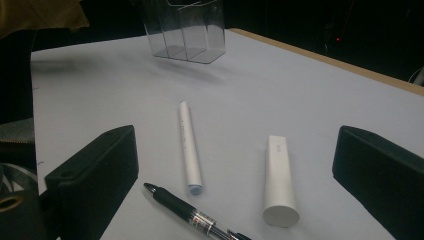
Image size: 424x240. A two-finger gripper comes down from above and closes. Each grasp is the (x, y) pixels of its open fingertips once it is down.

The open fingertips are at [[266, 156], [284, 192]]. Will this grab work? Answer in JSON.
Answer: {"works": false, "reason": "too_narrow"}

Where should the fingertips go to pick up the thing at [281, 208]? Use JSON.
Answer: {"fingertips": [[251, 175], [299, 181]]}

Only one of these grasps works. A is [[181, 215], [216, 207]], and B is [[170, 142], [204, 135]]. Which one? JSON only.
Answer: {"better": "B", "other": "misses"}

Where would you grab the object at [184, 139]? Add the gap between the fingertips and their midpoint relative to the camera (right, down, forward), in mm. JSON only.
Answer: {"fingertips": [[173, 142], [202, 138]], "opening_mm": 34, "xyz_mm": [-27, 23, 246]}

